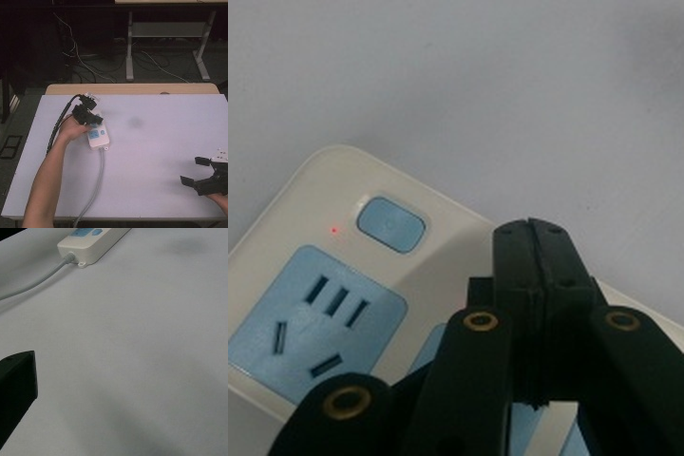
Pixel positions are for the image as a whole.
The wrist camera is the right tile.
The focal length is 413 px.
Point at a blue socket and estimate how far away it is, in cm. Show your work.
Pixel: (314, 322)
Edges: (261, 296), (373, 366)
Apparent size = √((373 - 261)² + (366 - 296)²) = 132 px
Real size ≈ 3.4 cm
Depth = focal length × real size / apparent size = 413 × 3.4 / 132 = 10.6 cm
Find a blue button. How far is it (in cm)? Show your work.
Pixel: (392, 223)
Edges: (364, 208), (418, 240)
Apparent size = √((418 - 364)² + (240 - 208)²) = 63 px
Real size ≈ 1.8 cm
Depth = focal length × real size / apparent size = 413 × 1.8 / 63 = 11.8 cm
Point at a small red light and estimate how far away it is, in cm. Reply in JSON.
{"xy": [335, 228], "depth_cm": 11.2}
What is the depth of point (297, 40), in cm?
16.6
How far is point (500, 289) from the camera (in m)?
0.079
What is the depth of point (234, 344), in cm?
10.0
